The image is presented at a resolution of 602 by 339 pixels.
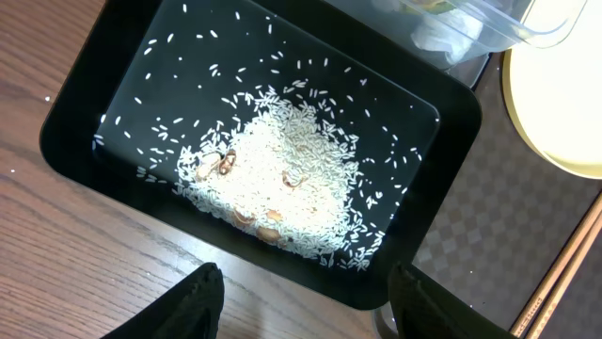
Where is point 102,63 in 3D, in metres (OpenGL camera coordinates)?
(-0.143, 0.076, -0.215)

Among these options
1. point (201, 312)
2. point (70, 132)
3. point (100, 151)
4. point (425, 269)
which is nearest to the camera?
point (201, 312)

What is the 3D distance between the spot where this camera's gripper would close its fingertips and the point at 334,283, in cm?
16.8

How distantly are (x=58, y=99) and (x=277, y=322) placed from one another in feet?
0.771

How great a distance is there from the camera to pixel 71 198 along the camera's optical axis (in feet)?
0.783

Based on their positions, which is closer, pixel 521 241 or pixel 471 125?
pixel 471 125

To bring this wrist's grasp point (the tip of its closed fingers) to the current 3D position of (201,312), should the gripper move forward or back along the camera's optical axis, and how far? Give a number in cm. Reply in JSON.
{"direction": "back", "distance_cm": 1.7}

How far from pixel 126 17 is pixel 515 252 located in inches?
14.92

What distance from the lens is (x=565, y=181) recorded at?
283 millimetres

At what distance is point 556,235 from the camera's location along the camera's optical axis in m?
0.285

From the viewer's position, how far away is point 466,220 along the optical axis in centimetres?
27.4

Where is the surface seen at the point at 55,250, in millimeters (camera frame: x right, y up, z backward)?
(-197, -63, -240)

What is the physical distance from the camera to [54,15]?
0.229 meters

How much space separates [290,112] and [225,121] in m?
0.053

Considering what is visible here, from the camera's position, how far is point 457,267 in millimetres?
276

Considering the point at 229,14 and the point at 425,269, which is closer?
the point at 229,14

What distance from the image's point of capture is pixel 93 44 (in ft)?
0.663

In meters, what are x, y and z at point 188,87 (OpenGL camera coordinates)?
(-0.090, 0.065, -0.240)

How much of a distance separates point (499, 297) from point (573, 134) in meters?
0.166

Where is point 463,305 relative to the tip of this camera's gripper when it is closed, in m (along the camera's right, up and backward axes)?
(0.035, 0.005, 0.030)

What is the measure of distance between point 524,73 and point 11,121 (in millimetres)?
422

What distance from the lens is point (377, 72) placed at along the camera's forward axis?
0.254 meters

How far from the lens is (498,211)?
0.908ft

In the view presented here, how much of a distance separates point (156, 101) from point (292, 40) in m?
0.117

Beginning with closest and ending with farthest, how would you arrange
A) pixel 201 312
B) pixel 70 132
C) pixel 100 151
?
pixel 201 312
pixel 70 132
pixel 100 151

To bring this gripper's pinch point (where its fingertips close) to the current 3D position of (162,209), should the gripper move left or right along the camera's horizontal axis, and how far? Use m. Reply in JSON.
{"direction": "left", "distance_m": 0.102}

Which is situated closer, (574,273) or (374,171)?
(374,171)
